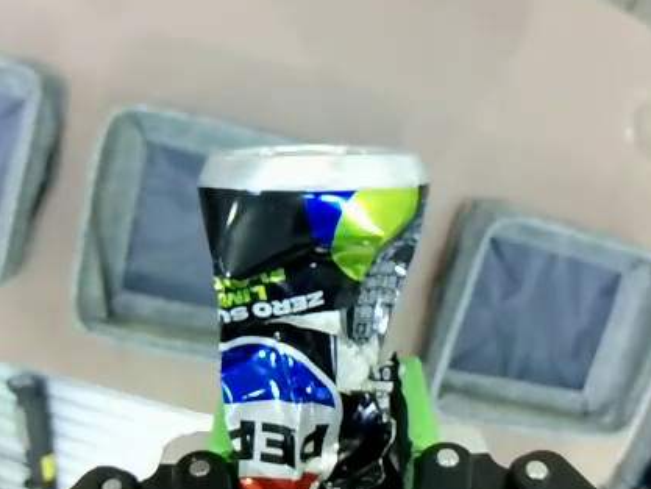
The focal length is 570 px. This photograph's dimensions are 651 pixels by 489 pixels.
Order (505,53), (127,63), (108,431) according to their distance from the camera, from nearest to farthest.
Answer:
(127,63) < (505,53) < (108,431)

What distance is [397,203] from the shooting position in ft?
0.333

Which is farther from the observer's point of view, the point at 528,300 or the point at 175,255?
the point at 528,300

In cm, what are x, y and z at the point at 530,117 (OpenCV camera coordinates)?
(22.9, -14.1, 60.2)

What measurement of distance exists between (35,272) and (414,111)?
438mm

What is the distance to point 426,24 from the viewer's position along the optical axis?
567mm

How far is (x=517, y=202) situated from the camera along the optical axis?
24.32 inches

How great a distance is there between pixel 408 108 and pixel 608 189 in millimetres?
270

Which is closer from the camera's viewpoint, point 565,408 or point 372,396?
point 372,396

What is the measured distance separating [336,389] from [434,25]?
54.3 cm

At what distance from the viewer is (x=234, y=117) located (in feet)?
1.834

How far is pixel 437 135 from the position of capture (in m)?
0.591

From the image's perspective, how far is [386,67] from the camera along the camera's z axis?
0.571 meters

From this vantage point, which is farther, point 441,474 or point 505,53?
point 505,53

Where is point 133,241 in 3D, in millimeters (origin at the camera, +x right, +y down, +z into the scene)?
(-195, -3, 560)

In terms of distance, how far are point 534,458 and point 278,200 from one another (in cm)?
7.1

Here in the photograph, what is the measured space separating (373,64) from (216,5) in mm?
172

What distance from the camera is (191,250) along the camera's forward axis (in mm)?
573

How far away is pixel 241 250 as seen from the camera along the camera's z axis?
0.100m

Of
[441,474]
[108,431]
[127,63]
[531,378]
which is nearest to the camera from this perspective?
[441,474]

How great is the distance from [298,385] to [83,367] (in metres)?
0.561

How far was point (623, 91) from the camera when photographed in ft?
2.011

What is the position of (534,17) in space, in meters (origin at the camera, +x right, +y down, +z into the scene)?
(0.238, -0.254, 0.582)
